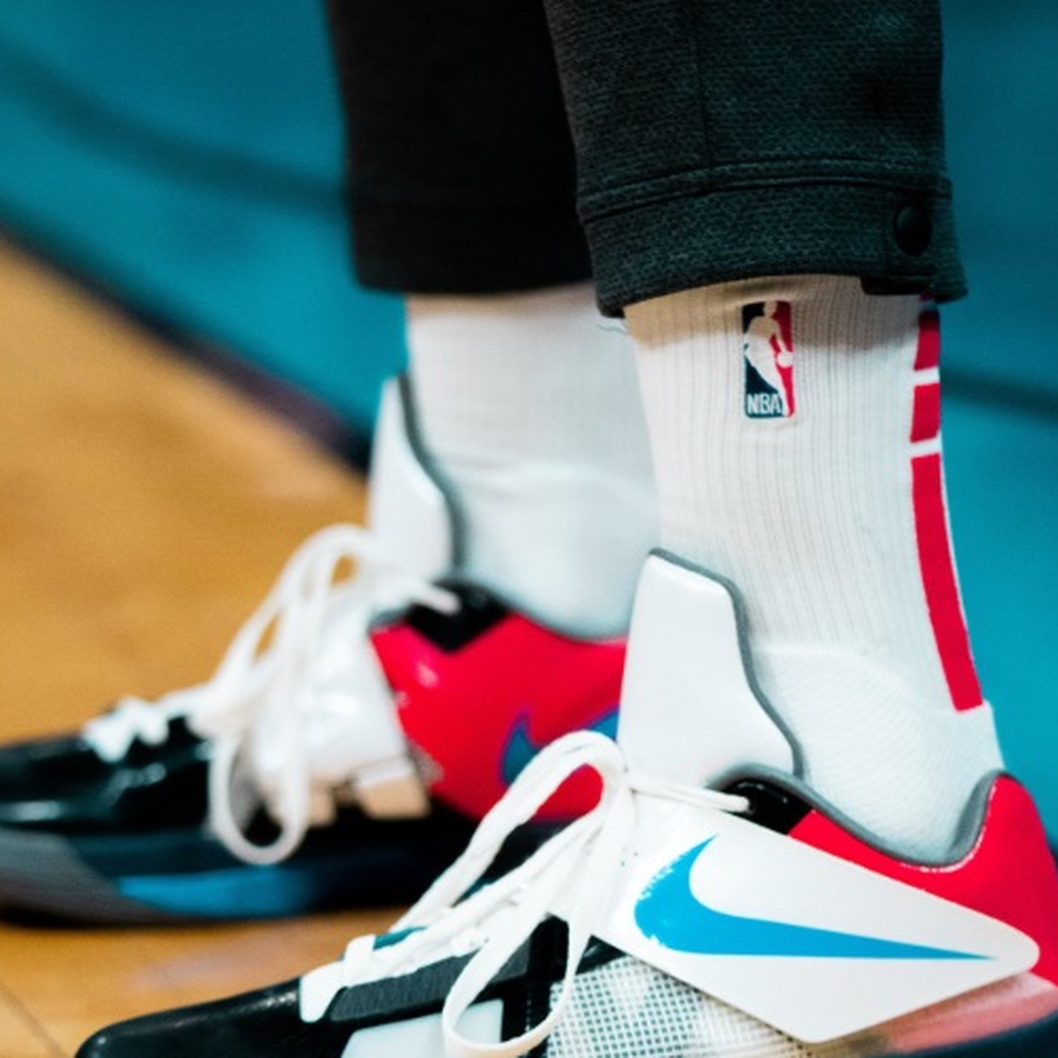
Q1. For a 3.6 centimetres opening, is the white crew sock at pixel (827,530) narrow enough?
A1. no

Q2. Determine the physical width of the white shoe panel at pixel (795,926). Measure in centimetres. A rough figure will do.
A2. Around 5 centimetres across.

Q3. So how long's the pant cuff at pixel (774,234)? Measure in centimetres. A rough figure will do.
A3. About 10 centimetres, I think.

